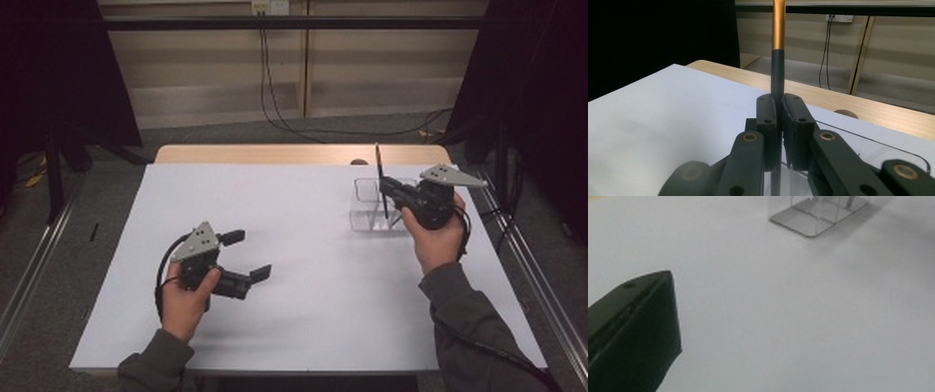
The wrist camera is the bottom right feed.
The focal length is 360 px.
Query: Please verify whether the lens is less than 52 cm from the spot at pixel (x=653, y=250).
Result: Yes.
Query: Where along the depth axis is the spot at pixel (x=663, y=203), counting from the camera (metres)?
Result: 0.391 m.
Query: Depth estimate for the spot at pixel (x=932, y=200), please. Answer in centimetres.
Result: 43.4 cm.
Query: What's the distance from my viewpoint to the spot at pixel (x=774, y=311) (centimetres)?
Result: 26.5 cm.
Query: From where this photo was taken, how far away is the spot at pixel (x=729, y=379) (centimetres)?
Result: 21.9 cm.
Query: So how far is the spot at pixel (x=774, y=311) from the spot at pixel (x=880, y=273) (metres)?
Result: 0.107 m.
